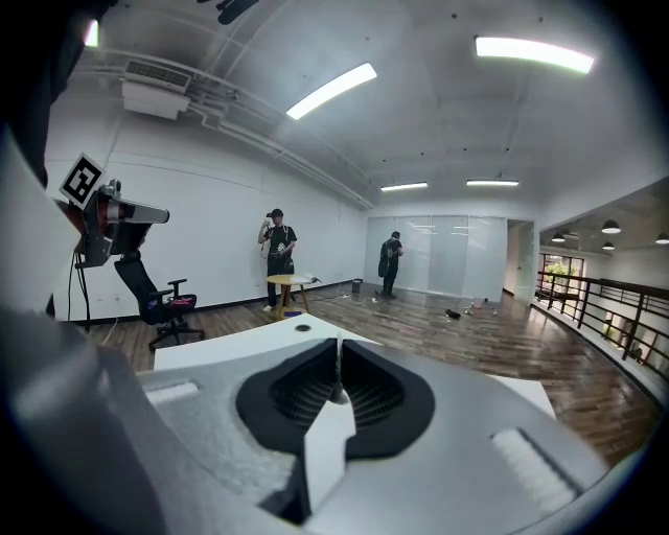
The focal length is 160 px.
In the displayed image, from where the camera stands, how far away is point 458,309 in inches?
110.40

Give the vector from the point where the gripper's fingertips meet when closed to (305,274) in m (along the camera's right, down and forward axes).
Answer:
(-0.383, 0.009, 1.669)

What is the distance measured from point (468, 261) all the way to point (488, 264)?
0.54 m

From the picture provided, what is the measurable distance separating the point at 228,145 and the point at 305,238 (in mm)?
2286

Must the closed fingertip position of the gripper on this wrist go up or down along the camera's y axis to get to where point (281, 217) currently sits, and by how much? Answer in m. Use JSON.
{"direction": "up", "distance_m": 0.845}

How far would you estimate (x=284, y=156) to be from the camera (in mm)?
2300

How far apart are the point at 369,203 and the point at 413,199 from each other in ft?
4.37

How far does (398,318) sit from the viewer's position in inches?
96.71

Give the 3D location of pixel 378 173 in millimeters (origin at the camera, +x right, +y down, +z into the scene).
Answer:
(1108, -2727, 4114)

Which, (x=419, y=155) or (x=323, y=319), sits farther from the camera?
(x=419, y=155)

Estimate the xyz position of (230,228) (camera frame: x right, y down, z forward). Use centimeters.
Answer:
(-171.2, -63.4, 216.1)

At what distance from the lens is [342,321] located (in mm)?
2301

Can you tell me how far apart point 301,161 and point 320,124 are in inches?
38.96

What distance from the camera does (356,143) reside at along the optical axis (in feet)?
10.02

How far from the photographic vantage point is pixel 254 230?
2491 mm

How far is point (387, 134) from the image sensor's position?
2.65 meters

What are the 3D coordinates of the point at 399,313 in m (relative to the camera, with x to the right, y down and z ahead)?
(1.041, 0.791, 2.640)

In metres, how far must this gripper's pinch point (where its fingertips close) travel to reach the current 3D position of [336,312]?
2.58

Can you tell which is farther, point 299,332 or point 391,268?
point 391,268

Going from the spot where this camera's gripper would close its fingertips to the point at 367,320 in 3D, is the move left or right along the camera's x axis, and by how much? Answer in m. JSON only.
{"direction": "right", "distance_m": 0.424}

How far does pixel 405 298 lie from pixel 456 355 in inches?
89.23

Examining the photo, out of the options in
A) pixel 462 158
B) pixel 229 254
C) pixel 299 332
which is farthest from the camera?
pixel 462 158

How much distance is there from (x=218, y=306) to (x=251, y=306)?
1.716ft

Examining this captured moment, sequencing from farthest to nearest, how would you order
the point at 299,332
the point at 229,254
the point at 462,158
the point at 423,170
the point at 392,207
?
the point at 392,207 → the point at 423,170 → the point at 462,158 → the point at 229,254 → the point at 299,332

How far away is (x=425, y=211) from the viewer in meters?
4.12

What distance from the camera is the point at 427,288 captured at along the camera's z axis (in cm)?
420.7

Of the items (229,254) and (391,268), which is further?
(391,268)
